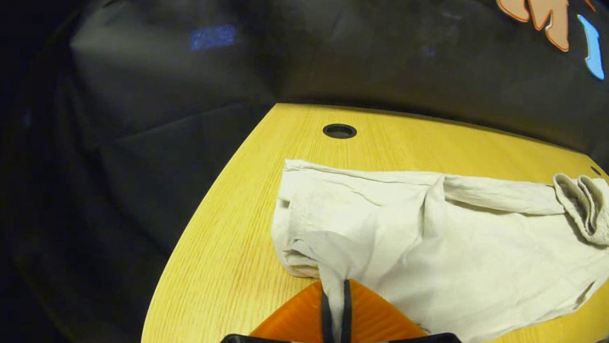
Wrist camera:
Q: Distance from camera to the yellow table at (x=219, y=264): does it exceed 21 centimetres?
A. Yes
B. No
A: B
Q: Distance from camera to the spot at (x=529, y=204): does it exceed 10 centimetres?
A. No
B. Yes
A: B
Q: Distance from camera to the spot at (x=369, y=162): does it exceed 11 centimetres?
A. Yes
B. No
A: A
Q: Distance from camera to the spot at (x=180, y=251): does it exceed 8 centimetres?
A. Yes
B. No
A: A
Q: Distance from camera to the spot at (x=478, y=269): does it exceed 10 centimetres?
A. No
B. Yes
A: B
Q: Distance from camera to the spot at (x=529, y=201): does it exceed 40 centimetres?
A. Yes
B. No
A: B
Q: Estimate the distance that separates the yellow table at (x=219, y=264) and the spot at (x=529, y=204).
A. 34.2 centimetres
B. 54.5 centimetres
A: A
